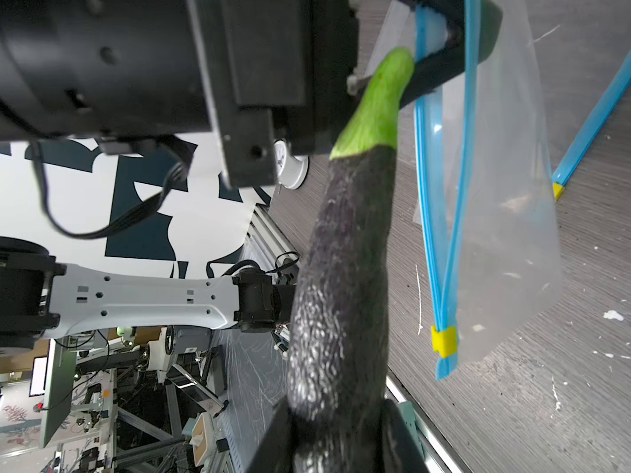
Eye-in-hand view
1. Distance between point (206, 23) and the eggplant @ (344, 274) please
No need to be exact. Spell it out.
six centimetres
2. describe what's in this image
A wrist or gripper camera view of a dark purple vegetable with a green end held in front of a grey surface, with a clear zip bag and robot arm parts around it.
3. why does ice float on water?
Ice is less dense than liquid water because its molecules spread out into an open crystal structure when it freezes.
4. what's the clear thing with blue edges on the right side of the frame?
It's a clear plastic zip bag with a blue seal and a yellow slider.
